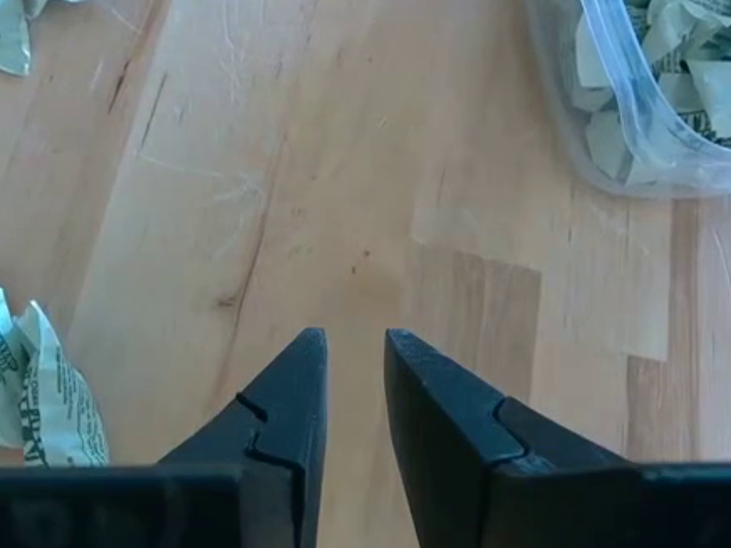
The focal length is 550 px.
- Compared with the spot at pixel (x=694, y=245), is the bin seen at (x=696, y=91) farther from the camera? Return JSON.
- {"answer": false}
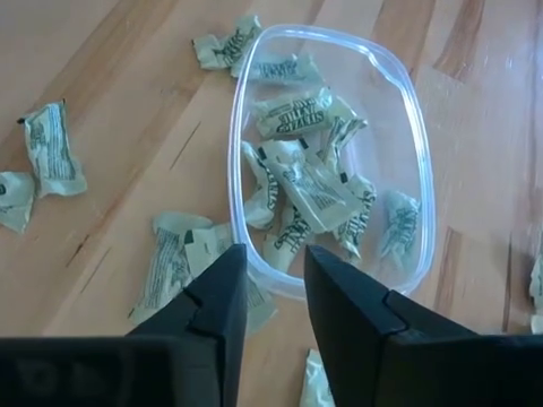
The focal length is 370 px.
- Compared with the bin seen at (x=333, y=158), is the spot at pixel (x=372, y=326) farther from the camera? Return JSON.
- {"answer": false}
